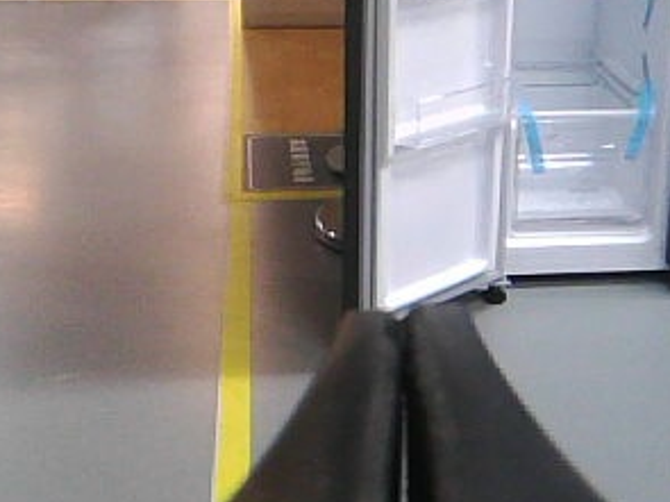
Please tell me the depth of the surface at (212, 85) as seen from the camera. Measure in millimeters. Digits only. 3713
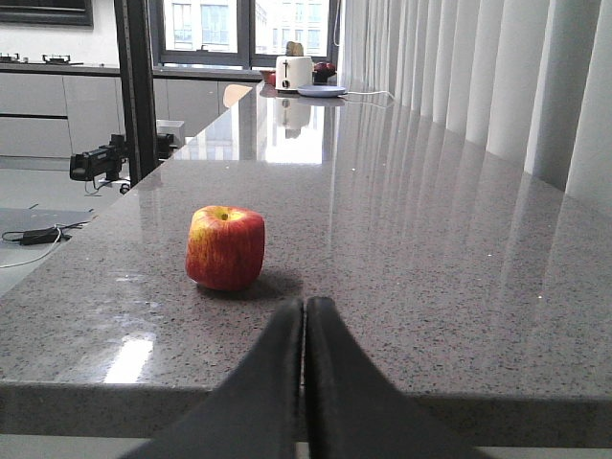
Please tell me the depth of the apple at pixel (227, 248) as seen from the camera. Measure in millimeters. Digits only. 379
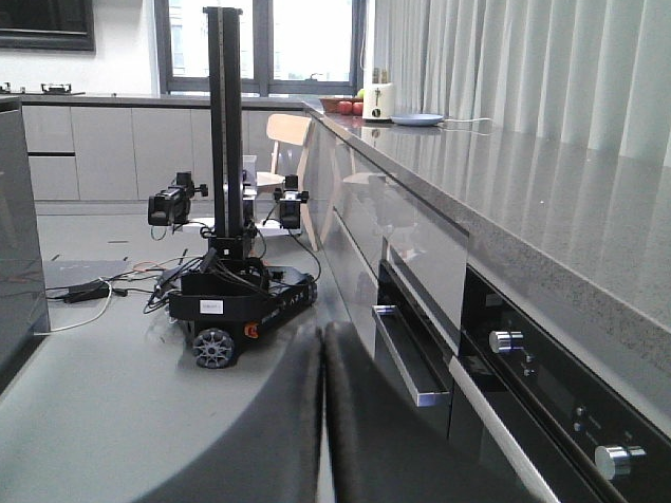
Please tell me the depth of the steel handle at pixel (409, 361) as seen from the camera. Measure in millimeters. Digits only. 1005
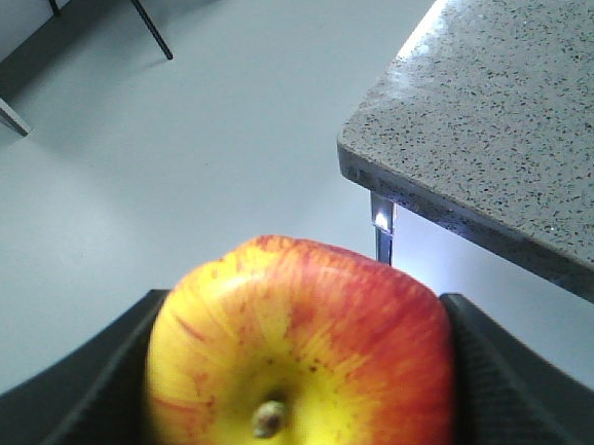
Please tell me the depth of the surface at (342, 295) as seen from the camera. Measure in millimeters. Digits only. 95
